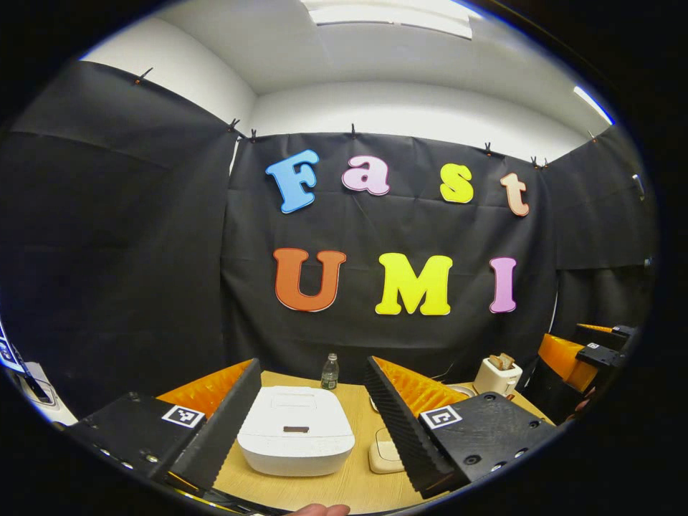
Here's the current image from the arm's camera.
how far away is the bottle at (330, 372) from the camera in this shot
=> Roughly 0.707 meters.
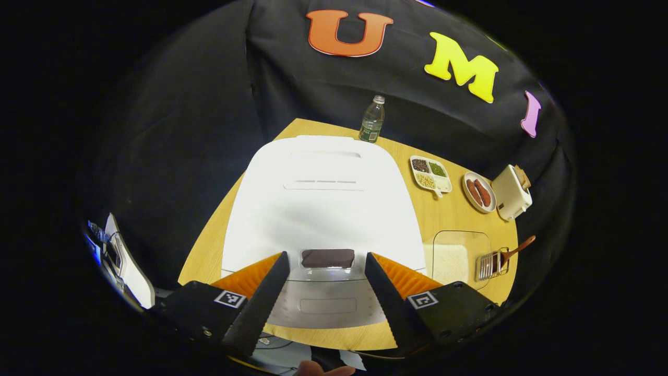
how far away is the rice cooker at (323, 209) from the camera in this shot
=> Roughly 0.194 meters.
